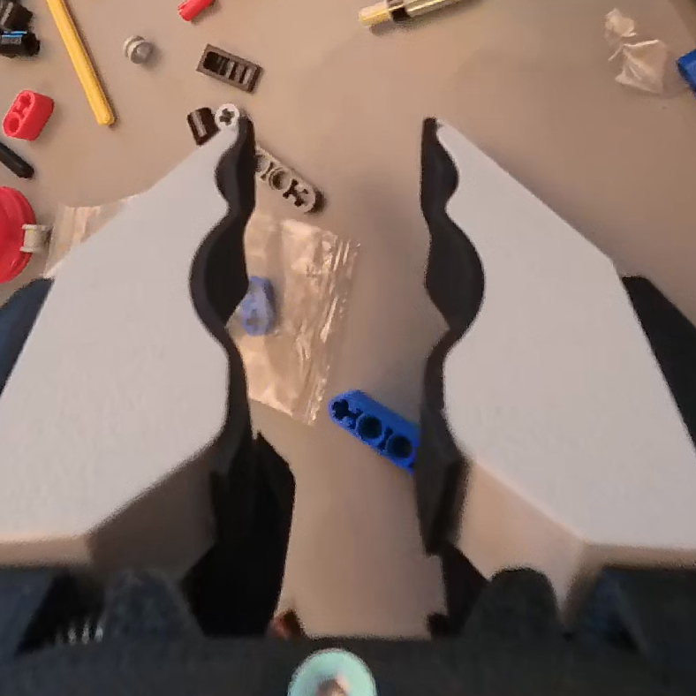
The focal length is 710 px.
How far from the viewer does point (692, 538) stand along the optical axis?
0.068 m

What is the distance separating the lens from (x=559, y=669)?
0.057 meters

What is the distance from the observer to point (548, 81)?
15.4cm

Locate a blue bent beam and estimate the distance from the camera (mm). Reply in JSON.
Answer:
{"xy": [372, 430], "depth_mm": 174}

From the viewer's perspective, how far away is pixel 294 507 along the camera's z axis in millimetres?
188

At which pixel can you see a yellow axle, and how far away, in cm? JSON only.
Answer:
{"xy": [67, 27], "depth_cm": 19.6}

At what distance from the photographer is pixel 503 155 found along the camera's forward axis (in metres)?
0.160

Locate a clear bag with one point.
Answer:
(303,292)

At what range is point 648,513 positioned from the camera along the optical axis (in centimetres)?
7.0

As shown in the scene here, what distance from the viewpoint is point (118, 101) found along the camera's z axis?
0.197m

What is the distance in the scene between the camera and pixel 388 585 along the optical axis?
0.181 metres
